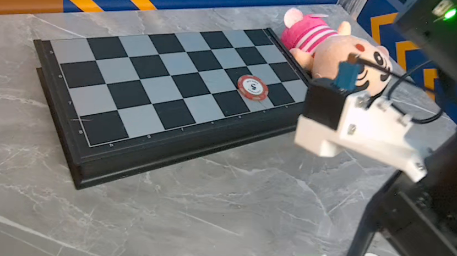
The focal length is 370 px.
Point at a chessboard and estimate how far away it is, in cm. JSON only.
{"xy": [155, 101], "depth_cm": 39.5}
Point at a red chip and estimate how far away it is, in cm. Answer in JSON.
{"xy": [251, 85], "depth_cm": 46.2}
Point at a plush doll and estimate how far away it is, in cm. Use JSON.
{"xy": [320, 46], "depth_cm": 54.3}
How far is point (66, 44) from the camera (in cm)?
40.2
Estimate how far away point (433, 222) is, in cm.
19.9
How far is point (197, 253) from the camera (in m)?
0.346
